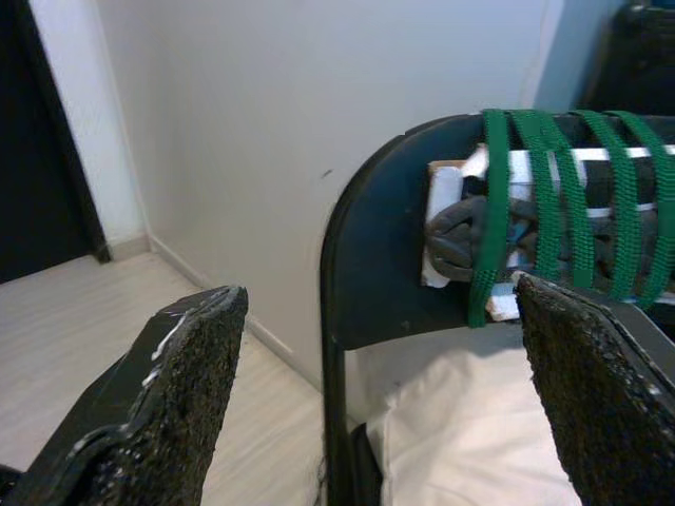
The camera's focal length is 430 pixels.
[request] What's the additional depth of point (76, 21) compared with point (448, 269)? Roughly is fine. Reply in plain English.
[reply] I'd say 74 centimeters.
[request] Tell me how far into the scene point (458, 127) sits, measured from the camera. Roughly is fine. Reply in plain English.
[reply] Looks like 34 centimeters.
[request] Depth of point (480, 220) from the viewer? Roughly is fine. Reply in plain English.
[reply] Estimated at 31 centimeters.
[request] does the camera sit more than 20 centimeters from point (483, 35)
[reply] Yes.
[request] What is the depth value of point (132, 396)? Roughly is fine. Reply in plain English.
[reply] Roughly 6 centimeters.
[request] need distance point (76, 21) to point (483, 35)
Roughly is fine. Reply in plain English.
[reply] Just about 108 centimeters.
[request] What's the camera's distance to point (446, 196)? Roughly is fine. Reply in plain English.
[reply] I'd estimate 32 centimeters.
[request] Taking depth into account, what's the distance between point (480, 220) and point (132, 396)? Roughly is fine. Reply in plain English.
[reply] About 28 centimeters apart.
